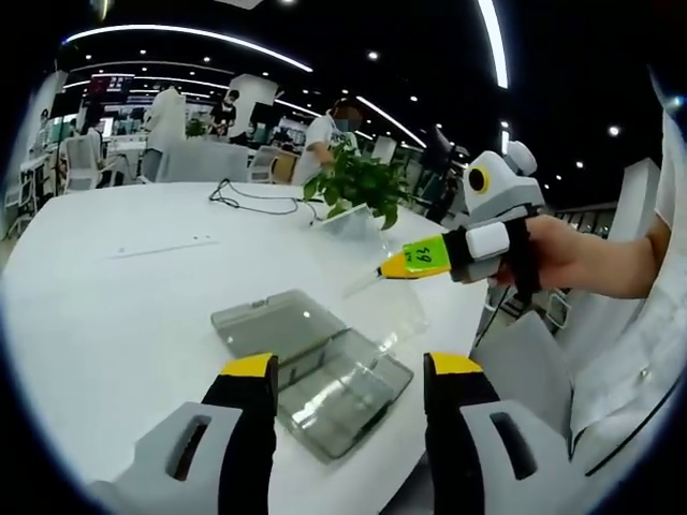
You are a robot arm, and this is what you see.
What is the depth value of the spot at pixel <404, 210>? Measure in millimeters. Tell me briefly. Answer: About 1714 mm from the camera.
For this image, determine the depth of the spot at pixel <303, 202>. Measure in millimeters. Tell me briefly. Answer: I'd estimate 1012 mm.
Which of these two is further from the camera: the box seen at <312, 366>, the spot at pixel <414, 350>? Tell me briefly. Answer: The spot at pixel <414, 350> sits farther back.
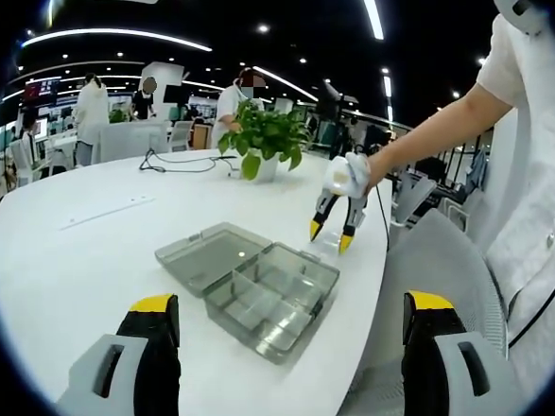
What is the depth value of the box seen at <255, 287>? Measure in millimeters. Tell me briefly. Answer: About 223 mm from the camera.
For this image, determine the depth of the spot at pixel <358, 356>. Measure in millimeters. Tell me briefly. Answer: I'd estimate 179 mm.
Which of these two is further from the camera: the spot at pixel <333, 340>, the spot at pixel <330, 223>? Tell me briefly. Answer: The spot at pixel <330, 223> sits farther back.
